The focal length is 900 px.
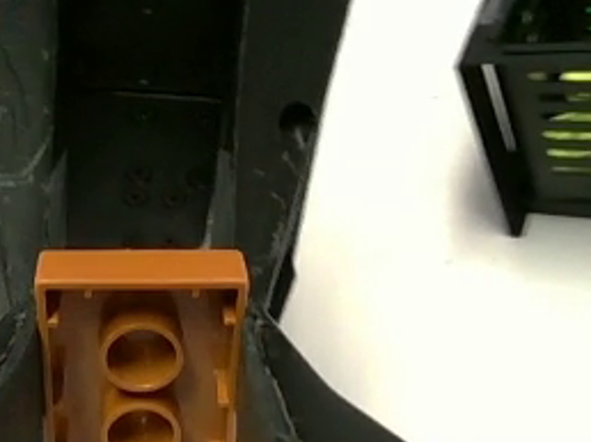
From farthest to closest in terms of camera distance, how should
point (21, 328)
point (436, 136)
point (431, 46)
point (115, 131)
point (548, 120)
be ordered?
point (431, 46) > point (436, 136) > point (548, 120) > point (115, 131) > point (21, 328)

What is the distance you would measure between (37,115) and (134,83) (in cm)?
2.7

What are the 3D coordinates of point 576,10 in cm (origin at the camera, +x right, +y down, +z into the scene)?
(14.4, -10.9, 48.6)

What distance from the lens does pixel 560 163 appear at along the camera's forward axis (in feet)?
1.548

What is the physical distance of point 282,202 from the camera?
0.184 metres

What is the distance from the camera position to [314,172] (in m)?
0.604

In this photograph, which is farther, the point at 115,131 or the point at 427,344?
the point at 427,344

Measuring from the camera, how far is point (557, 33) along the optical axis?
0.493m

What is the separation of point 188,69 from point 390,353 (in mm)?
326

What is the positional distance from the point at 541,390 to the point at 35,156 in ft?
1.108

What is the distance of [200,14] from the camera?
0.607 feet

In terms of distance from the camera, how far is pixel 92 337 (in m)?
0.138

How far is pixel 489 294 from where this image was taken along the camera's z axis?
496mm

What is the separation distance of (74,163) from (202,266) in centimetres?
7.7

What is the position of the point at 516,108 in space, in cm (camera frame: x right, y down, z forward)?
(10.5, -5.4, 44.9)

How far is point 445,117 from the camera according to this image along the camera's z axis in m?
0.592

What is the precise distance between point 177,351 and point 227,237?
52 millimetres

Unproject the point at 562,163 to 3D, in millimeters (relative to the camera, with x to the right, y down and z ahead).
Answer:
(132, -29, 471)

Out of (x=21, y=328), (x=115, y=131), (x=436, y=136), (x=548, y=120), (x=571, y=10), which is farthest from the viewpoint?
(x=436, y=136)

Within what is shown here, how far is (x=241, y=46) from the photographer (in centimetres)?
17.7

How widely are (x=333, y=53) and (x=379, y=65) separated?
47.7 cm

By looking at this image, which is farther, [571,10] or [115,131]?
[571,10]

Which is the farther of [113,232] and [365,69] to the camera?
[365,69]
